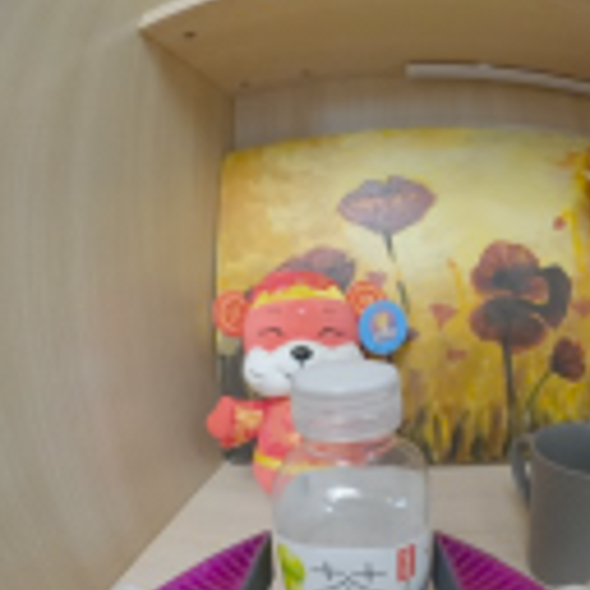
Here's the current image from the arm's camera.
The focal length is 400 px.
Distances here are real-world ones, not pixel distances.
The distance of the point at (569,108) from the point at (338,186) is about 35.7 cm.
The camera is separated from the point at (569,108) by 42.5 cm.
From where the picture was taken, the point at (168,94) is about 39.2 cm away.
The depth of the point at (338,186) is 47.0 cm.
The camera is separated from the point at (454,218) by 42.5 cm.
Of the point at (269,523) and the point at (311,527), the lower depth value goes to the point at (311,527).
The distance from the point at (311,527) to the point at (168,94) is 43.6 cm.
